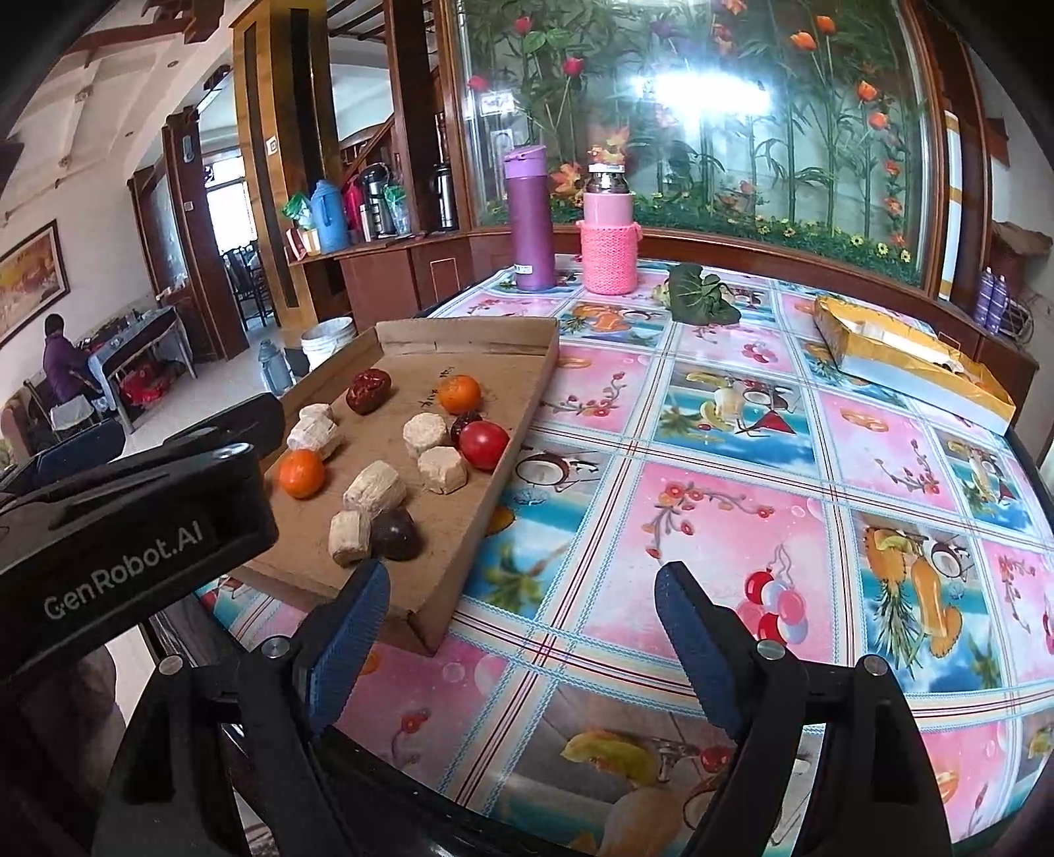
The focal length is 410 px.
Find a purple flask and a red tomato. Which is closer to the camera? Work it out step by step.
Purple flask: pixel (525, 165), depth ≈ 44.8 cm
Red tomato: pixel (481, 442), depth ≈ 23.7 cm
Depths: 23.7 < 44.8
Answer: red tomato
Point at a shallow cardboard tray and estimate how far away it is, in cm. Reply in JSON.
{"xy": [510, 355], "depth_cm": 37.9}
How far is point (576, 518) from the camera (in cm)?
21.7
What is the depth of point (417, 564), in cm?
19.7
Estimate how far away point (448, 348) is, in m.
0.40
